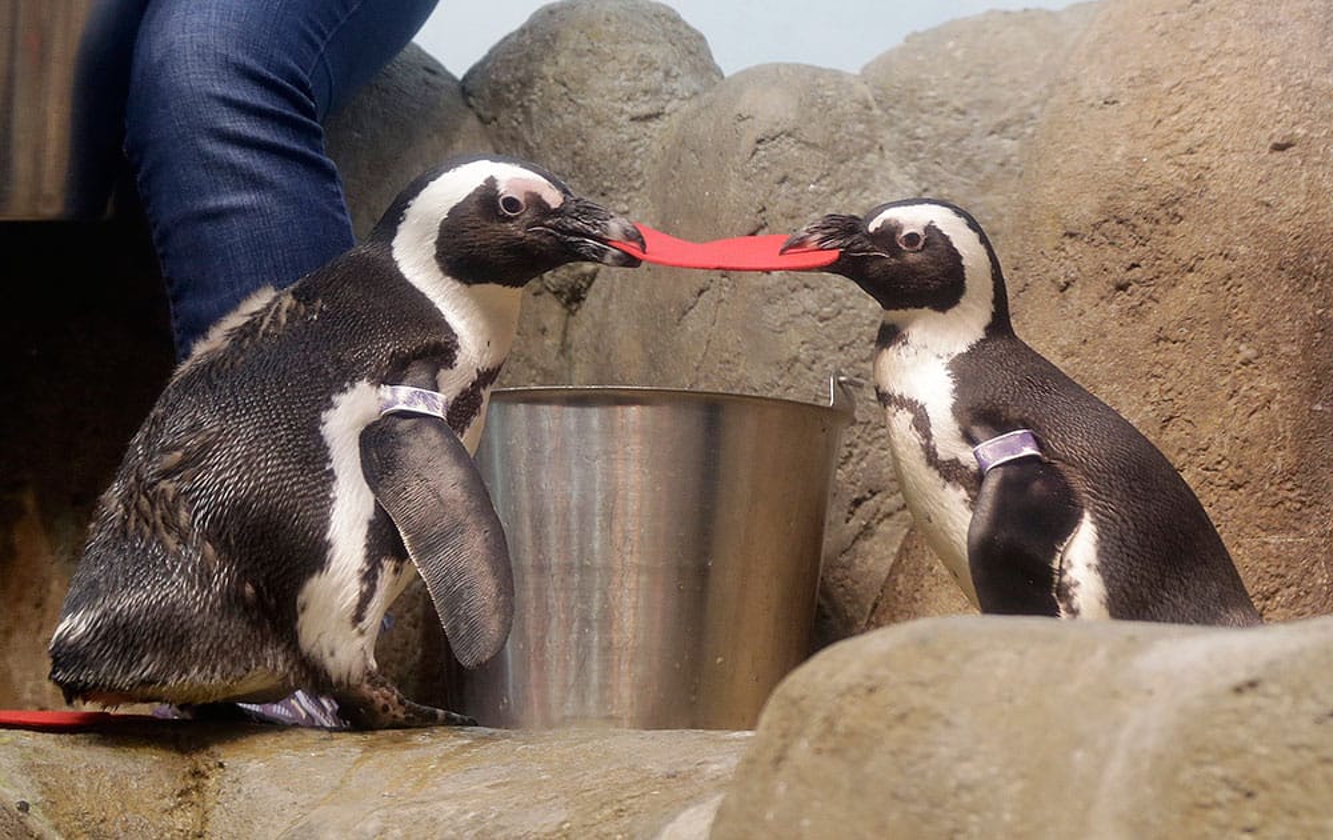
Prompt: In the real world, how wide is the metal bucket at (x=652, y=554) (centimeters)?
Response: It's about 31.2 cm across.

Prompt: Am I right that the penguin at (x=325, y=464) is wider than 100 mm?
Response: yes

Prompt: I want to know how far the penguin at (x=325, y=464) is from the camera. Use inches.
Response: The penguin at (x=325, y=464) sits about 59.8 in away.

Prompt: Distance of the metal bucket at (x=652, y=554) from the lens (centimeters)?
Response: That's 187.2 cm.

